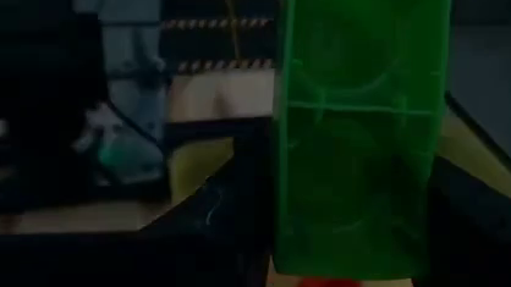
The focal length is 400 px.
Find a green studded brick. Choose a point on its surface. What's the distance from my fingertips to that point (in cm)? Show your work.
Where the fingertips would meet: at (334, 153), depth ≈ 10.9 cm
Green studded brick: at (361, 101), depth ≈ 7.2 cm
Ahead = object depth - fingertip depth = 7.2 - 10.9 = -3.7 cm
Right of the fingertips ≈ 0.1 cm
Down from the fingertips ≈ -1.6 cm
Total distance = sqrt(ahead^2 + right^2 + down^2) = sqrt((-3.7)^2 + 0.1^2 + (-1.6)^2) = 4.0 cm
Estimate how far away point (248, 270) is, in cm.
7.2
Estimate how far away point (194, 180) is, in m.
0.290
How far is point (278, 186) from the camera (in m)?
0.072
